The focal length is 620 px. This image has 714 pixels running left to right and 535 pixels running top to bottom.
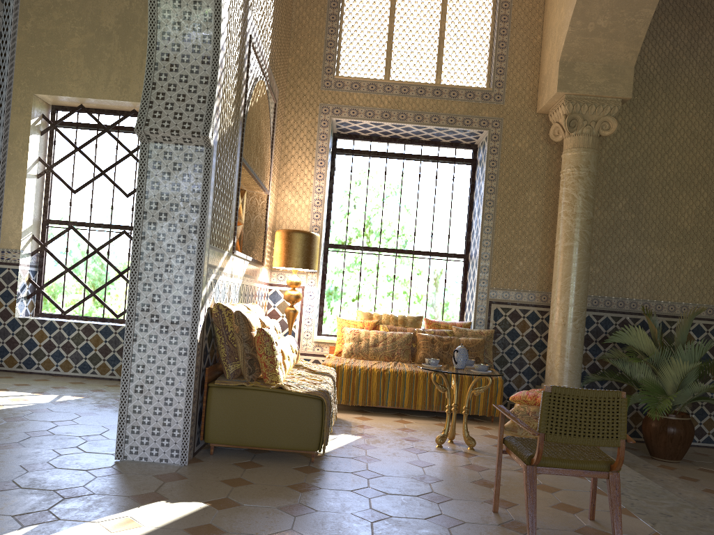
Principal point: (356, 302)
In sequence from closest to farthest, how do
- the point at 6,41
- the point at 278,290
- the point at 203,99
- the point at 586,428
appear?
the point at 6,41
the point at 586,428
the point at 203,99
the point at 278,290

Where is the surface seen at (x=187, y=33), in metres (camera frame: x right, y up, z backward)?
(-1.64, 2.59, -5.95)

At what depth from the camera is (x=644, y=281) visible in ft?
36.2

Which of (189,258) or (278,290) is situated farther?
(278,290)

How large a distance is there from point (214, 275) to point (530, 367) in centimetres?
655

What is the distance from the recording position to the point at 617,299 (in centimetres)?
1101

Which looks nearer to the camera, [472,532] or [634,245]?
[472,532]

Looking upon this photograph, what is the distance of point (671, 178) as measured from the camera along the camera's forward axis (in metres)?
11.0

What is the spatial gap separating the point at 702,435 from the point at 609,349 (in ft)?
7.42

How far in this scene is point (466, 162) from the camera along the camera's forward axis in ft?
39.2

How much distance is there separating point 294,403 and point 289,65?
23.1 feet

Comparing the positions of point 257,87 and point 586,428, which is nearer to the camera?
point 586,428

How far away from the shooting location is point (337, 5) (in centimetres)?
1100

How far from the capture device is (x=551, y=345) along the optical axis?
10250 mm

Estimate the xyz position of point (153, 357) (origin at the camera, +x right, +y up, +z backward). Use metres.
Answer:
(-1.97, -0.54, -5.97)

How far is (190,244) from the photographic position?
19.6ft

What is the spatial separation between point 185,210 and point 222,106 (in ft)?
3.95

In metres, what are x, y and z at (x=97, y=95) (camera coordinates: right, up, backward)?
(-4.61, 3.67, -10.98)

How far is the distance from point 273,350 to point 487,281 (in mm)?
5552

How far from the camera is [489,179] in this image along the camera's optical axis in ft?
36.1

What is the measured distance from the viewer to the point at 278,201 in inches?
433

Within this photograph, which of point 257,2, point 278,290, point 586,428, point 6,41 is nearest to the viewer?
point 6,41

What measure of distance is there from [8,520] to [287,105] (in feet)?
27.7
